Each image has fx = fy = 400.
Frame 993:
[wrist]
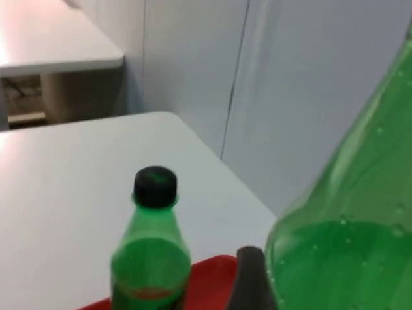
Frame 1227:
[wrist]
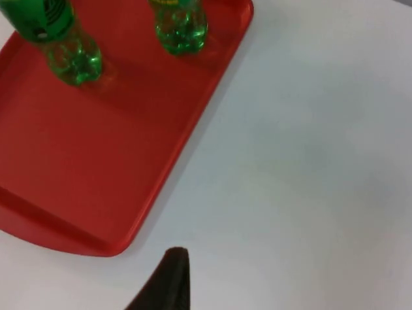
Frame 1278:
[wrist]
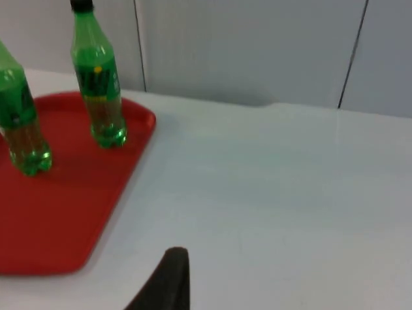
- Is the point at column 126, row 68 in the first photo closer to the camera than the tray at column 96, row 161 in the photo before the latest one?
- No
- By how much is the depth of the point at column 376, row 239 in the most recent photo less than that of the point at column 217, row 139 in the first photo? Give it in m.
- 0.194 m
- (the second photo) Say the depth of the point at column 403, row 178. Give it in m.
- Around 0.423 m
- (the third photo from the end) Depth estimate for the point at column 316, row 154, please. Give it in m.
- Around 0.522 m
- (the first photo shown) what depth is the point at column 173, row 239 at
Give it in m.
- Around 0.286 m
